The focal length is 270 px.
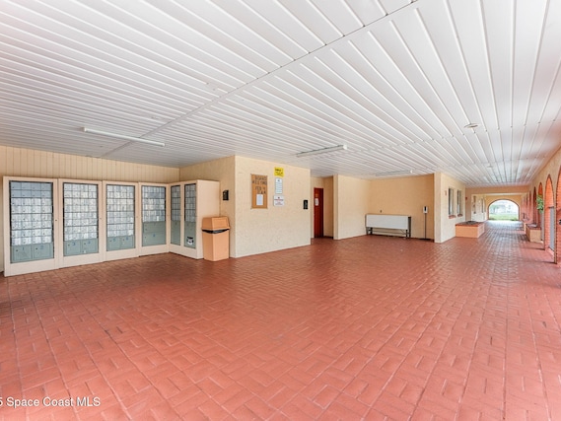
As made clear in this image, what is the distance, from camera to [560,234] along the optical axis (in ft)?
19.3

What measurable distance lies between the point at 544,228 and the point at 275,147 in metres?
8.76

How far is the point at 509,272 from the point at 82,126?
804 cm

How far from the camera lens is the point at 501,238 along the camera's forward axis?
10869mm

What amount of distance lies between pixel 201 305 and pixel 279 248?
437 centimetres

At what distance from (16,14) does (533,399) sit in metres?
4.30

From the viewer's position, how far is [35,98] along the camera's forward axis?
3.12 metres

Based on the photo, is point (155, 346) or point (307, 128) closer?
point (155, 346)

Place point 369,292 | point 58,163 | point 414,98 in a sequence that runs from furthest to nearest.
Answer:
point 58,163
point 369,292
point 414,98

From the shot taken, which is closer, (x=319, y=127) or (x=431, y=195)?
(x=319, y=127)

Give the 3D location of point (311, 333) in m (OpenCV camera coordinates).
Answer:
(0.31, 1.26, 2.73)

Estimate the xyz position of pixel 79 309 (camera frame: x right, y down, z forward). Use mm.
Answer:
(-2563, 1256, 3436)

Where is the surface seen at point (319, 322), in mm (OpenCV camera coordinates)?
(440, 1250, 2982)

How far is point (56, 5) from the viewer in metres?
1.74

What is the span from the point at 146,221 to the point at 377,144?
5.93m

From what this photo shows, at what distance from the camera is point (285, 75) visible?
105 inches

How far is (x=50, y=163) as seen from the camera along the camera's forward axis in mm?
6007

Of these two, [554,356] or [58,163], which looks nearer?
[554,356]

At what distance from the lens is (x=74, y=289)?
4242 mm

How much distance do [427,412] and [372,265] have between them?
4315 mm

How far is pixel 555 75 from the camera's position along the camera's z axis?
260 cm

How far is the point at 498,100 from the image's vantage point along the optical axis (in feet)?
10.7

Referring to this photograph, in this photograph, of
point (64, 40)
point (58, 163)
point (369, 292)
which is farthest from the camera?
point (58, 163)
